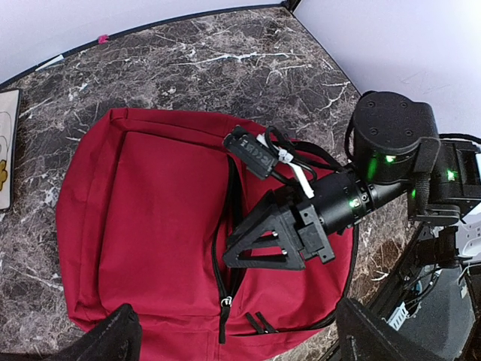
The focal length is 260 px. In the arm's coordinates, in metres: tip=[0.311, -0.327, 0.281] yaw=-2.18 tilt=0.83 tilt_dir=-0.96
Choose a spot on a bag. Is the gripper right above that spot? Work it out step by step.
Bag: pixel (154, 197)
Where the gripper would land: (177, 287)
Gap right in the image ≈ -0.030 m
Gap up in the image ≈ 0.106 m
Image right, in the arm's axes = (cos(yaw), sin(yaw)) = (cos(-2.18), sin(-2.18)) = (-0.572, -0.820)
Image up, in the arm's axes = (-sin(yaw), cos(yaw)) = (0.820, -0.572)
Move = gap right × image right + gap up × image up = -0.030 × (-0.572, -0.820) + 0.106 × (0.820, -0.572) = (0.104, -0.036) m
Target = tip + move = (0.311, -0.327) + (0.104, -0.036) = (0.415, -0.363) m
Distance to move = √(0.104² + (-0.036)²) = 0.110 m
Lined up (within 0.02 m)? 0.110 ≥ 0.02, so no
